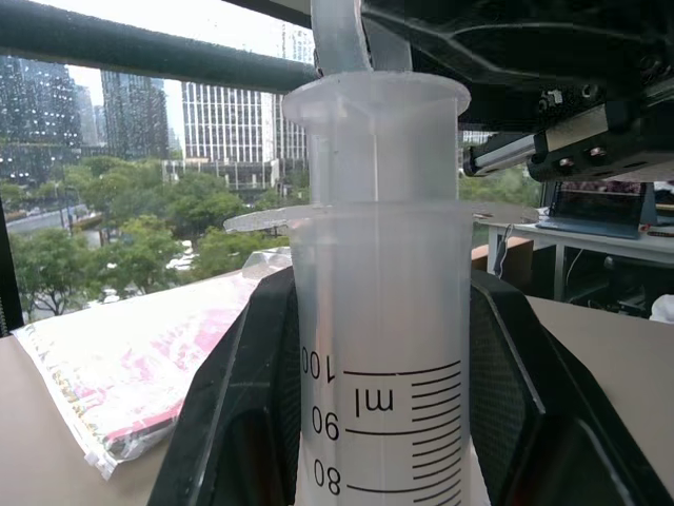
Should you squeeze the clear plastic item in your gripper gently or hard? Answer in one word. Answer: Gently
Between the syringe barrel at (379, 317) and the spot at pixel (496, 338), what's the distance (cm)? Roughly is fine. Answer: 2 centimeters
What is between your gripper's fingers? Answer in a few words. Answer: A large plastic syringe
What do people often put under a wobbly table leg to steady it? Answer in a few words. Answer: A folded piece of paper
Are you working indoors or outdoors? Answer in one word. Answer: Indoors
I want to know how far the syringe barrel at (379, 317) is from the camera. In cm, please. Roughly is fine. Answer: 7 centimeters
